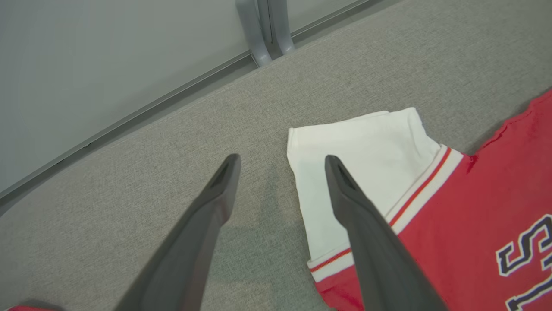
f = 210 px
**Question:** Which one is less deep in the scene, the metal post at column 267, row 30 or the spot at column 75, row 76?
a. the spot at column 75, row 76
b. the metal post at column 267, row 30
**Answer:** a.

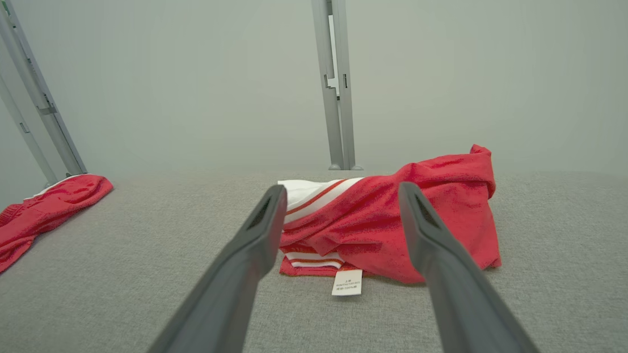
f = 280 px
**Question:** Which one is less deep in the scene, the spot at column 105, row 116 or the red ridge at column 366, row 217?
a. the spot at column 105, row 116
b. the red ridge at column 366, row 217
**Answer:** b.

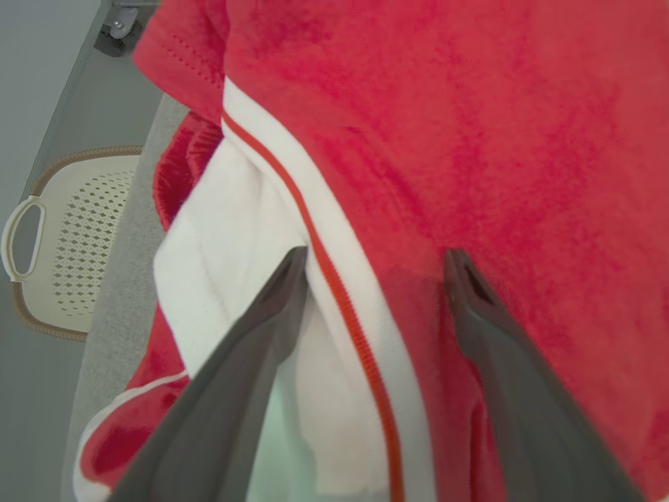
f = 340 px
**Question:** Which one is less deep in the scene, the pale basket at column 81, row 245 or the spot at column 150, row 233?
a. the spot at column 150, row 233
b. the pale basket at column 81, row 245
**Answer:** a.

